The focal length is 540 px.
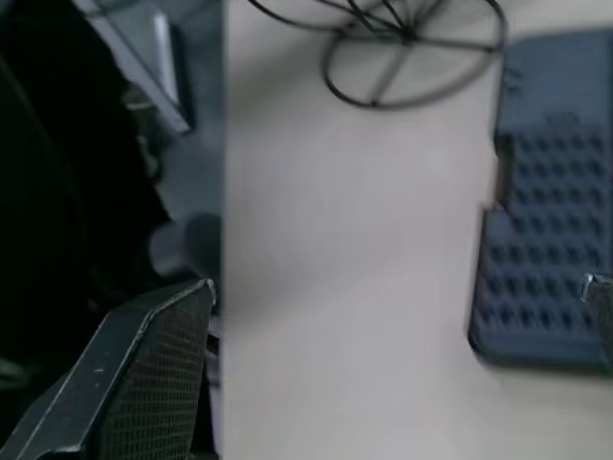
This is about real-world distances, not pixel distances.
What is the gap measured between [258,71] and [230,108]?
0.129ft

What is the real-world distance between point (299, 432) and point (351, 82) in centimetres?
24.0

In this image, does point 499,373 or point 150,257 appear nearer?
point 499,373

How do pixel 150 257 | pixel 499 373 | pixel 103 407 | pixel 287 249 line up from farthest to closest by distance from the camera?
pixel 150 257, pixel 287 249, pixel 499 373, pixel 103 407

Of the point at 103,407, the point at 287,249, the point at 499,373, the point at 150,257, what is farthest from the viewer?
the point at 150,257

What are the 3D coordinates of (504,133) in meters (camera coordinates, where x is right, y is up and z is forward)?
(0.107, 0.052, 0.292)

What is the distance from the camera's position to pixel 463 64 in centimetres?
35.6

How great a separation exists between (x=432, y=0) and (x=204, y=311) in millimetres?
375

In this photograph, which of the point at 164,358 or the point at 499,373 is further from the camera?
the point at 499,373

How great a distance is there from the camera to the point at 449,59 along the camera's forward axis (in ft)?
1.19

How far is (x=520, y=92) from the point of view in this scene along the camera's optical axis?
0.31 metres

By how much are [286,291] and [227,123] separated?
161 millimetres

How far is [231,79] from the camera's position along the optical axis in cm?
43.2

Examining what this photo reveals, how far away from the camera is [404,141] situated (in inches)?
13.12

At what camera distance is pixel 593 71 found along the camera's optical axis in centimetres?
29.5

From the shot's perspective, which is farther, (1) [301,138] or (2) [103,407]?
(1) [301,138]

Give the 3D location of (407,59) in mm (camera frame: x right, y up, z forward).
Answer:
(70, 117, 377)

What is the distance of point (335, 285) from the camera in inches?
11.42

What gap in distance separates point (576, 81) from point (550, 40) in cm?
3.8

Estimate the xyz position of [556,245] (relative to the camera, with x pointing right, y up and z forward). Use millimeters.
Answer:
(116, -7, 246)

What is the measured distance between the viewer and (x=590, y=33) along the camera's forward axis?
0.31 meters

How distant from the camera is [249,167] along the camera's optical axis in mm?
369
